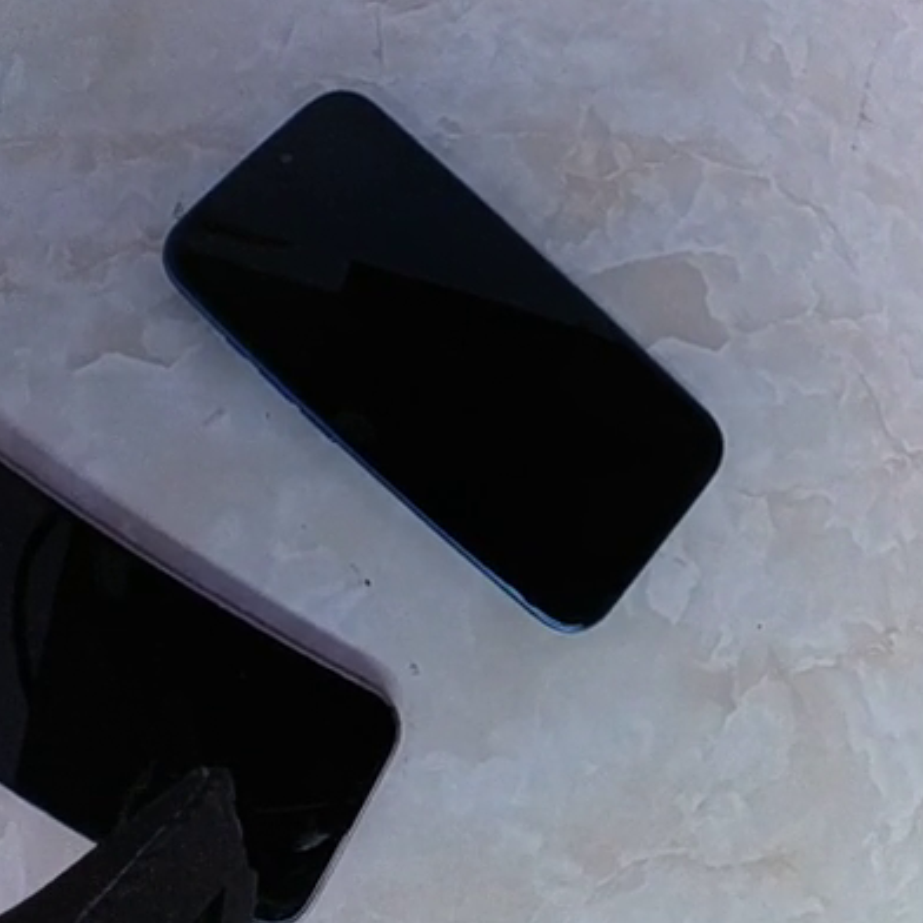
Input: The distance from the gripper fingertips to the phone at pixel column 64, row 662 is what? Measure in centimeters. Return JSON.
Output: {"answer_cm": 14.1}
